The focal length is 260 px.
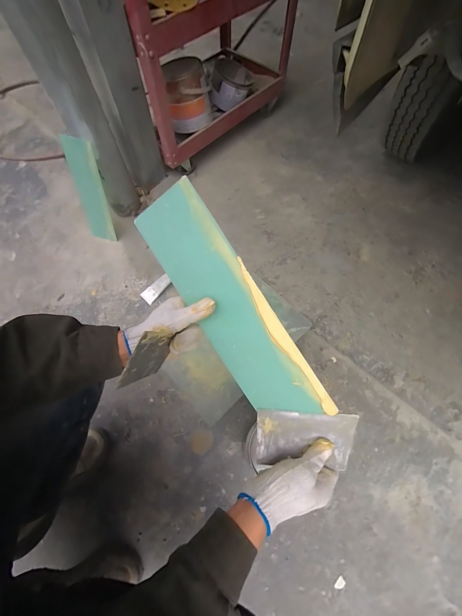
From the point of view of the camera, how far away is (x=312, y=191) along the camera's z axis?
983mm

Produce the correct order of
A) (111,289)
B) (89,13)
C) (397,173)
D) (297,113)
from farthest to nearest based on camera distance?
(297,113)
(397,173)
(111,289)
(89,13)

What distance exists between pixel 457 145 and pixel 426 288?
0.54 m

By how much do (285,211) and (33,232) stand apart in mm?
936

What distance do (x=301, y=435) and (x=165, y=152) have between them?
0.93 metres

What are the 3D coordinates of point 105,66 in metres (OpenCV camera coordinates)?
(-0.304, -0.582, 0.616)

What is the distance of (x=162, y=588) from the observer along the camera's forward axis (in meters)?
0.26

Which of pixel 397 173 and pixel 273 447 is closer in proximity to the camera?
pixel 273 447

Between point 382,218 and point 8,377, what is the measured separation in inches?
44.10

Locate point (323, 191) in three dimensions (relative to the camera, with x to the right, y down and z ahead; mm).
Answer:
(355, -450, 986)

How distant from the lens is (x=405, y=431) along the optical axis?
0.68 metres

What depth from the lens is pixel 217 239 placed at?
35.9cm

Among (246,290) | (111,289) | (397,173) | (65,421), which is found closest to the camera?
(246,290)

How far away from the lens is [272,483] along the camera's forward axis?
310 mm

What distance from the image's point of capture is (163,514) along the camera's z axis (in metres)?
0.61

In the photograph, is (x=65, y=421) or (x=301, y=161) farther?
(x=301, y=161)

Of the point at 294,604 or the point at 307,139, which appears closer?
the point at 294,604

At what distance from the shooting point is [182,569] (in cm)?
27.4

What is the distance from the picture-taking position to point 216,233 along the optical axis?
35.9 cm

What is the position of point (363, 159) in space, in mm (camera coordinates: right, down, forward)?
(538, -605, 1041)

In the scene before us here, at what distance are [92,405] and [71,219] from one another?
790mm

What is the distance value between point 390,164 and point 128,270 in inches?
43.15

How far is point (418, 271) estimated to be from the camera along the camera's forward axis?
86.0 centimetres
